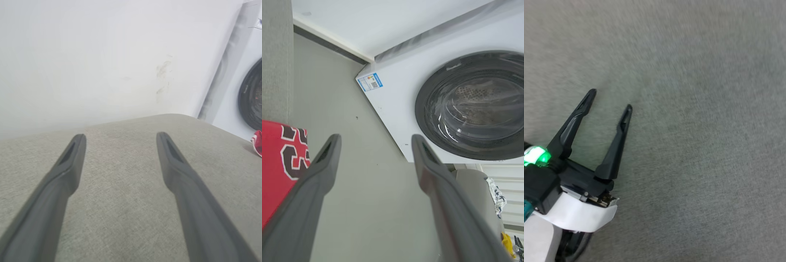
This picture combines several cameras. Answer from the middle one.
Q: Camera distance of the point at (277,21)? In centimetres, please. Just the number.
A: 20.7
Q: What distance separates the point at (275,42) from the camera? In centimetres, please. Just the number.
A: 20.6
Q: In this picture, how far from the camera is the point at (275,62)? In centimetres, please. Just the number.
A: 20.7
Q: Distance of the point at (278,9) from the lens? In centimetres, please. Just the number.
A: 20.7
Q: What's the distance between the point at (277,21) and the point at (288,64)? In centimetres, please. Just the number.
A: 5.2
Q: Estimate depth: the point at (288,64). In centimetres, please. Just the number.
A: 22.5
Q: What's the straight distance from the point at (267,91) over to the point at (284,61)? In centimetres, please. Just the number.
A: 4.9
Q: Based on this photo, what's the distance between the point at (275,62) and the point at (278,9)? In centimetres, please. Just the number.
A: 6.9
